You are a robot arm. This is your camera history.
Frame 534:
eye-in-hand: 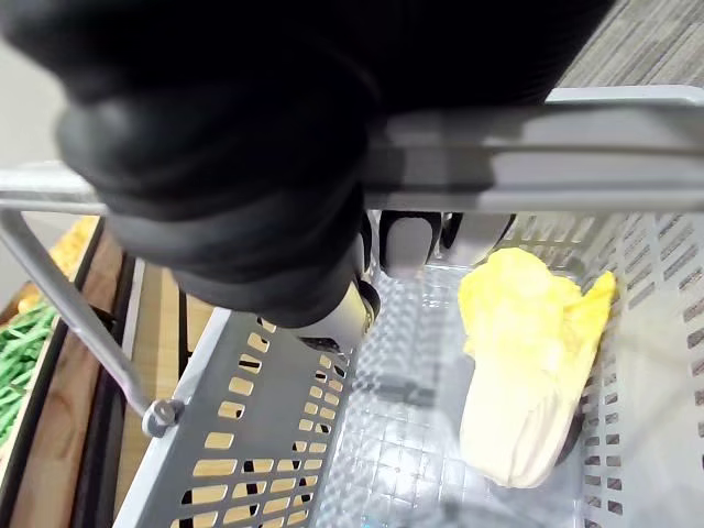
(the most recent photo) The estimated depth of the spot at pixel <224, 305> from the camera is 6.9 cm.
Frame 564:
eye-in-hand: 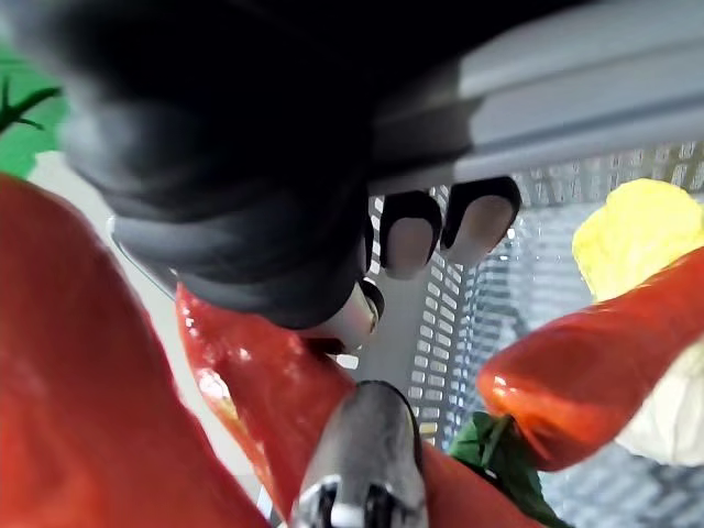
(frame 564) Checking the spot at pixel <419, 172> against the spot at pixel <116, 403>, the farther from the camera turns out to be the spot at pixel <116, 403>.
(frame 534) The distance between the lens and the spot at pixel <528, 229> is 29.8 cm.
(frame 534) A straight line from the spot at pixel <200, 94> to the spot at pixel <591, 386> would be 30.1 cm long.
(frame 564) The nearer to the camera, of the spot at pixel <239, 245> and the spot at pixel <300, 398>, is the spot at pixel <239, 245>.
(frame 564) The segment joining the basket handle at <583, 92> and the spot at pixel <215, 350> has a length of 11.5 cm.
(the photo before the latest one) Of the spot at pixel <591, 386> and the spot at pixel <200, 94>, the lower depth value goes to the spot at pixel <200, 94>.
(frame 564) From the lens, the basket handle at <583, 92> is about 5.4 cm away.
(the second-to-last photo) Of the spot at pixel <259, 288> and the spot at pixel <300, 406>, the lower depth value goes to the spot at pixel <259, 288>.
